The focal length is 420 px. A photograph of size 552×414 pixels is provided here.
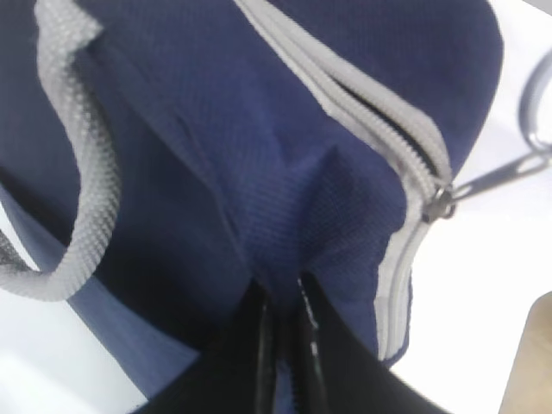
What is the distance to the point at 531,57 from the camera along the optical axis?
0.51 meters

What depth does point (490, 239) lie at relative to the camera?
14.45 inches

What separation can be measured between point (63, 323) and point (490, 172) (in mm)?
380

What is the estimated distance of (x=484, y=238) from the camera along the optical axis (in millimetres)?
366

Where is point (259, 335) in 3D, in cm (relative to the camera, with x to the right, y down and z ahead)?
(-0.3, 2.8, 8.4)

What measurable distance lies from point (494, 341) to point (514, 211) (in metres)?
0.13

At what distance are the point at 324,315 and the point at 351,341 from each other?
0.01 meters

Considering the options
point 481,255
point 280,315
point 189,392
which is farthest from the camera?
point 481,255

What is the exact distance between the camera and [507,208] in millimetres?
389

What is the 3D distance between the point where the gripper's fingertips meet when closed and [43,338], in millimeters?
215

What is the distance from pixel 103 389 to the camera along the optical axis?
0.843ft

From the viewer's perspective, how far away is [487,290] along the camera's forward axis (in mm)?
341

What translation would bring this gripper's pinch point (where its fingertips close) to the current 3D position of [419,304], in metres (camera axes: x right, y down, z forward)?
(0.106, 0.049, 0.202)

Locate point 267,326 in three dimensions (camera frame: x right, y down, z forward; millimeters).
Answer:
(-2, 28, 90)

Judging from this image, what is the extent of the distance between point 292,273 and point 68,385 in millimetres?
221

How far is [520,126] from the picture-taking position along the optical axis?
44.9 cm

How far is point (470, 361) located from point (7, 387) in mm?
302

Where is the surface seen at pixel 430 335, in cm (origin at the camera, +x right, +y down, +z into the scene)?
(11.3, 10.4, 31.2)

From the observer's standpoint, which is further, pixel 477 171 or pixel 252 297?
pixel 477 171

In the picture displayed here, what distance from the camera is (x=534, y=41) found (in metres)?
0.52

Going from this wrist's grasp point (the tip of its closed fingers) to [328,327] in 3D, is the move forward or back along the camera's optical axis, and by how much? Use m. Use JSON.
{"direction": "back", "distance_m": 0.033}

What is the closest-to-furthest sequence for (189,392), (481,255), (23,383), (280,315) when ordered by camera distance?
(189,392), (280,315), (23,383), (481,255)

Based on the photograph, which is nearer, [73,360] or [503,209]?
[73,360]

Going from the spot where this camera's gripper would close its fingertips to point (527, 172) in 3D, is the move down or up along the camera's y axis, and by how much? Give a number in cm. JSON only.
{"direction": "up", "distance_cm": 5.5}

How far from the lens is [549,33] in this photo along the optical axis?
536mm

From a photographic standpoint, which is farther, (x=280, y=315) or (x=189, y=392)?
(x=280, y=315)

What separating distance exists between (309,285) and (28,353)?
0.23 m
